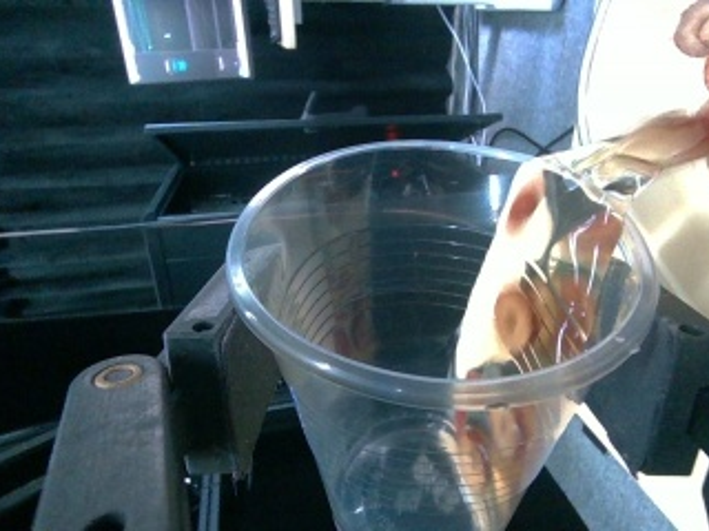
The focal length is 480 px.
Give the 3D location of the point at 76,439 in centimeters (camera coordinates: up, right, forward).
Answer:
(-2.1, -3.3, 5.9)

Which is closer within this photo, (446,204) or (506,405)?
(506,405)

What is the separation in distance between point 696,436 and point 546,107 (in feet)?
4.779

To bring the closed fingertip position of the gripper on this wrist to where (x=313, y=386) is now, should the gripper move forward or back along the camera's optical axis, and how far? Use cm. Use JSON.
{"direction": "back", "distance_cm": 4.3}

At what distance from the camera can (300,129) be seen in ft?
4.366

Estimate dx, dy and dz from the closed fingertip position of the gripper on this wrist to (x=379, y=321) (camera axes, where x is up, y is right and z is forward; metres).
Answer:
(-0.011, -0.008, 0.039)

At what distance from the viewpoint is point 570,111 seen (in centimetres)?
125.1

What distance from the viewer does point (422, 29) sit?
180.9cm

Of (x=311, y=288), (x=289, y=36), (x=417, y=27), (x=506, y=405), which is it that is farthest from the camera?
(x=417, y=27)

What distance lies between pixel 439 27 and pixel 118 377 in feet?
6.595

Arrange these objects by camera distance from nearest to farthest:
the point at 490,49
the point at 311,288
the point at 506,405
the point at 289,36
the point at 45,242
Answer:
the point at 506,405, the point at 311,288, the point at 289,36, the point at 490,49, the point at 45,242

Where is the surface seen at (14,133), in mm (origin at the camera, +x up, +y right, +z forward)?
(497, -1278, 1853)

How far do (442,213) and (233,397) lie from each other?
0.074 metres

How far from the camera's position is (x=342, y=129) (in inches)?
52.89

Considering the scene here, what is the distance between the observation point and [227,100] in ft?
6.018

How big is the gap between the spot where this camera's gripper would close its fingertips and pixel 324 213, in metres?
0.030

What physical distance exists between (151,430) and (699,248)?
11.39 inches

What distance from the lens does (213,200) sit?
1.819m

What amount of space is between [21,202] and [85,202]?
9.49 inches

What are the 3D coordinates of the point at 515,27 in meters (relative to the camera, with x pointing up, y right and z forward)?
(0.738, 0.498, 1.453)

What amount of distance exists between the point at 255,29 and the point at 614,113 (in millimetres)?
1573

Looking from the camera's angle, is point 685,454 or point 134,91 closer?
point 685,454

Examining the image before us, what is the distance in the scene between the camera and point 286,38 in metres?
1.232

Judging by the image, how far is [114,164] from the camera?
193.7 cm

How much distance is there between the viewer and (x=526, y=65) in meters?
1.426

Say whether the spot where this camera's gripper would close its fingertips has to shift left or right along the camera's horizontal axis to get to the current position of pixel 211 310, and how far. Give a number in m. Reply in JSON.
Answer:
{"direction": "left", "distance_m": 0.039}

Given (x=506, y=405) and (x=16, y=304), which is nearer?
(x=506, y=405)
